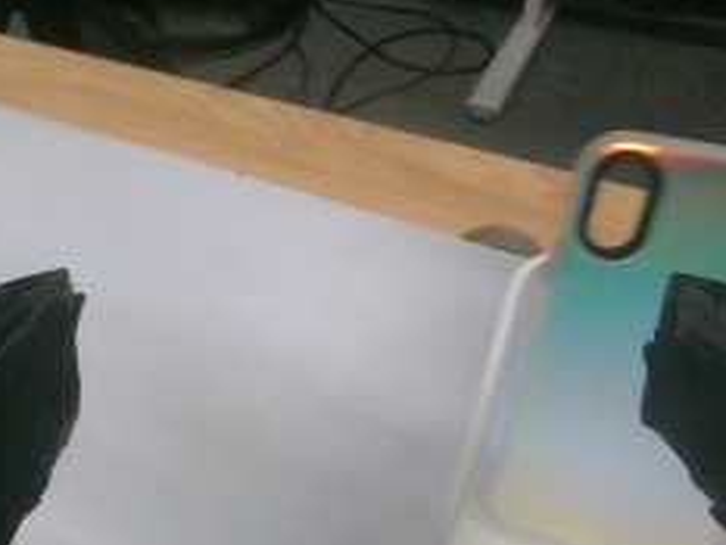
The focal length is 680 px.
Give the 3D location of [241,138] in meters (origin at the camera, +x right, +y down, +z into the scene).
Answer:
(-0.081, -0.089, 0.442)

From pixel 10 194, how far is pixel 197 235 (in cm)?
12.1

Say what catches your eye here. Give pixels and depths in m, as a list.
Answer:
- teal iridescent phone case (587, 365): 0.216 m

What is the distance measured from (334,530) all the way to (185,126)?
29.7 cm

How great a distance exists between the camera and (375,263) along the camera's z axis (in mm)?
347

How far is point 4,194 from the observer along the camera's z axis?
0.375 meters

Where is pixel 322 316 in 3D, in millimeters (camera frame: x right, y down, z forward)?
(-20, 21, 323)

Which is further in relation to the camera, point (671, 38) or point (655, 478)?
point (671, 38)

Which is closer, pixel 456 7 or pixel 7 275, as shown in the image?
pixel 7 275

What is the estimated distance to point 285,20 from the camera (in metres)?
1.674

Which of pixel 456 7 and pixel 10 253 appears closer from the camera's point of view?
pixel 10 253

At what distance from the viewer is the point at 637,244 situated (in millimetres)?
198

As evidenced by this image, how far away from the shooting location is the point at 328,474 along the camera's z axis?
10.69 inches

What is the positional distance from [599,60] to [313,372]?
1.508 m

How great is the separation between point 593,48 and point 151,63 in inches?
40.23

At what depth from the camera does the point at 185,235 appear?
356 mm

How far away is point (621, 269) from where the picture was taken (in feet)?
0.664

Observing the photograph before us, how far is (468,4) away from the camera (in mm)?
1759
